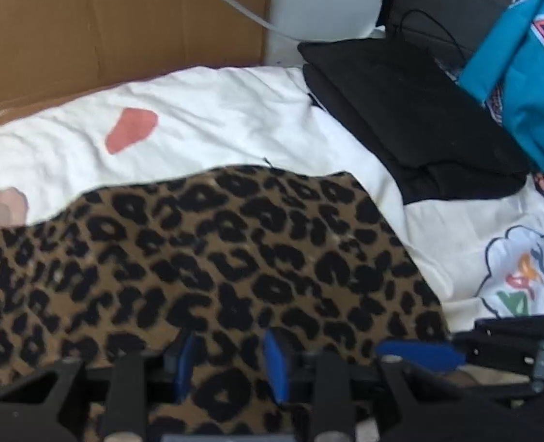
(1) Of the two, the point at (x=452, y=424) and the point at (x=519, y=98), which is closest to the camera?
A: the point at (x=452, y=424) B: the point at (x=519, y=98)
Solution: A
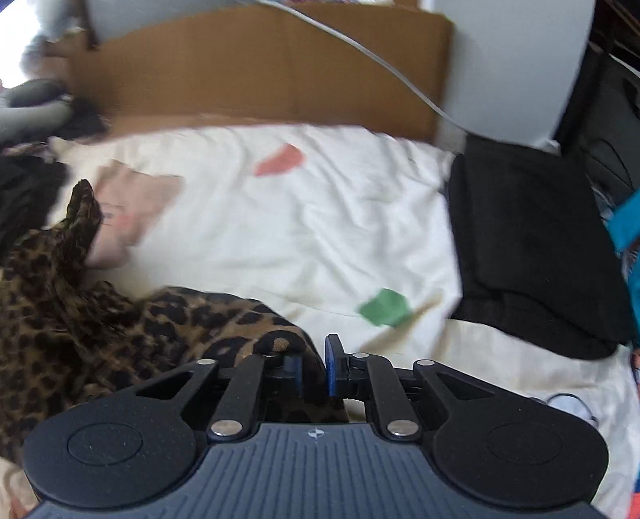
(2) Of the two, the point at (x=546, y=155) and the point at (x=474, y=313), which is closest to the camera?
A: the point at (x=546, y=155) B: the point at (x=474, y=313)
Solution: B
